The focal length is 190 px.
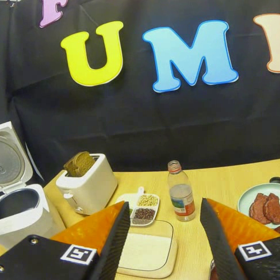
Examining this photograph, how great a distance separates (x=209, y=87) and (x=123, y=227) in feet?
2.214

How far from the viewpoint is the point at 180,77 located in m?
0.675

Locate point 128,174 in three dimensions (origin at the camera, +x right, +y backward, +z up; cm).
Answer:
(-5.2, -79.3, -17.0)

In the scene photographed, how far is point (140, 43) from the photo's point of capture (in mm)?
657

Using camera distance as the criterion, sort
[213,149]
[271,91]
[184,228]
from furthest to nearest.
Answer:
[213,149] → [271,91] → [184,228]

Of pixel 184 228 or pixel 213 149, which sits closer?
pixel 184 228

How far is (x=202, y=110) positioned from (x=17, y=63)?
101.6 cm

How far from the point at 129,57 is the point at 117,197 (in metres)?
0.625

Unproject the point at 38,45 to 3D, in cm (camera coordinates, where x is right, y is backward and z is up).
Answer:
(-55.9, -74.5, 53.8)

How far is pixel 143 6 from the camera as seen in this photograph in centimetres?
58.0

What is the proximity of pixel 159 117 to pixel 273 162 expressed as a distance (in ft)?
1.687

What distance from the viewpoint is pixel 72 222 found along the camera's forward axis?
0.545m

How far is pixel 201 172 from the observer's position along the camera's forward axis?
26.38 inches

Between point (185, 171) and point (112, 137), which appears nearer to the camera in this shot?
point (185, 171)

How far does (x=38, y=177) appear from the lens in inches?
38.66

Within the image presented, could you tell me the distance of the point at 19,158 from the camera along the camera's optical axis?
50.3 cm

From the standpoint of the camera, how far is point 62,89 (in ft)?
2.686

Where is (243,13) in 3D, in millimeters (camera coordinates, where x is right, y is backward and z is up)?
(397, -482, 563)

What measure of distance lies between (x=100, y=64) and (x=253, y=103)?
668mm

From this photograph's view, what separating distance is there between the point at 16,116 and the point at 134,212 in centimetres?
86.1

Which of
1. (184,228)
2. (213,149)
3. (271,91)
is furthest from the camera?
(213,149)

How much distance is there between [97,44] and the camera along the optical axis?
694 millimetres

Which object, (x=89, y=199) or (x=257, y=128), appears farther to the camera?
(x=257, y=128)
